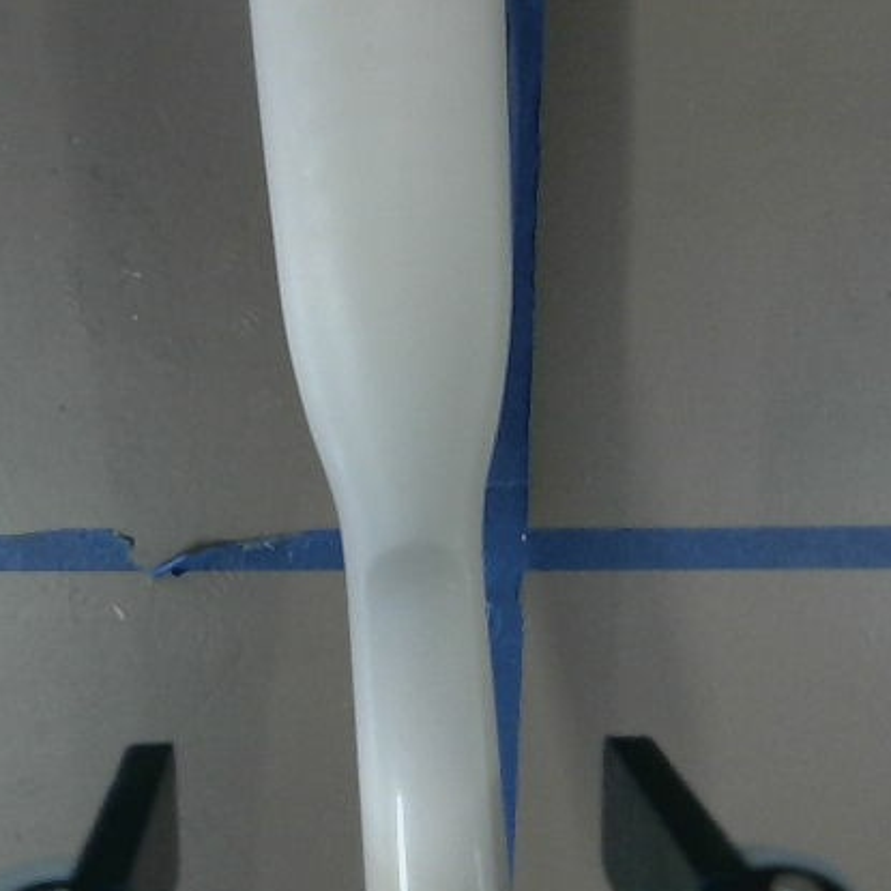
Input: Would you say the white brush handle is less than 210mm from the gripper's fingertips? Reply YES or NO.
Output: YES
